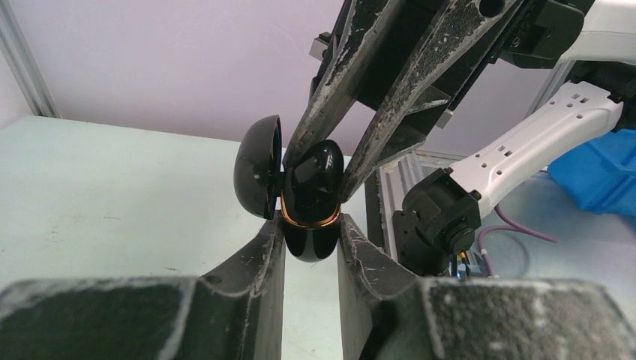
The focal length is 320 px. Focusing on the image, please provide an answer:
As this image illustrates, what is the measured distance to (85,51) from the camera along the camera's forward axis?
0.617 meters

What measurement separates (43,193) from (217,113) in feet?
1.079

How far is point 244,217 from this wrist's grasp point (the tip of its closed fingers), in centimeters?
37.9

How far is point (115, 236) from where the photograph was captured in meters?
0.452

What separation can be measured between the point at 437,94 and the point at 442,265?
1.142 ft

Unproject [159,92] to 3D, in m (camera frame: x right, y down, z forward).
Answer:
(-0.334, -0.183, 0.664)

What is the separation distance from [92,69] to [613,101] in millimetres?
841

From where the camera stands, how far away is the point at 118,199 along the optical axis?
50.6 cm

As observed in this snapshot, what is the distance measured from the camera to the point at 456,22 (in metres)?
0.103

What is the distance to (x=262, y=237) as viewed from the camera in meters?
0.113

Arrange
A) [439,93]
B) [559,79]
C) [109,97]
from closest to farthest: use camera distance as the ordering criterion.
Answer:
[439,93] < [559,79] < [109,97]

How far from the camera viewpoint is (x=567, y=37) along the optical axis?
21.4 centimetres

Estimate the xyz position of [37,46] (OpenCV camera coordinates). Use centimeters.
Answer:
(-54.4, -25.8, 61.5)

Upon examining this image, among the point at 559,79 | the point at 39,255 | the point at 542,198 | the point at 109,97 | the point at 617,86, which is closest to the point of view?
the point at 617,86

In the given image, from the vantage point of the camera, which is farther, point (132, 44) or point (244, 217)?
point (132, 44)

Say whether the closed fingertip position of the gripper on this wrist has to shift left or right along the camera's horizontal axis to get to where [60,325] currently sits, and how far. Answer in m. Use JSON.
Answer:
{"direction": "left", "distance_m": 0.023}

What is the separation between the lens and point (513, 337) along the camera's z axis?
3.1 centimetres

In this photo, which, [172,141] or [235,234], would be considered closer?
[235,234]

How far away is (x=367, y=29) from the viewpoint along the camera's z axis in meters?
0.103

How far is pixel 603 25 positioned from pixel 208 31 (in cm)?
56.3

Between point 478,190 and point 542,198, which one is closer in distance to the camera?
point 478,190

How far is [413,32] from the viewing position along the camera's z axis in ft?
0.373

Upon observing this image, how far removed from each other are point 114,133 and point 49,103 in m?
0.186

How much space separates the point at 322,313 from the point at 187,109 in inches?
20.23

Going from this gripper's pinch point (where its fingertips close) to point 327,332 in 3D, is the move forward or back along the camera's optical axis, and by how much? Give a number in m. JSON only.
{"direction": "forward", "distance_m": 0.233}

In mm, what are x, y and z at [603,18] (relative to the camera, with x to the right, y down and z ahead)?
(236, -135, 267)

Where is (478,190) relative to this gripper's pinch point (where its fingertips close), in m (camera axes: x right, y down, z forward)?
(0.184, -0.007, 0.219)
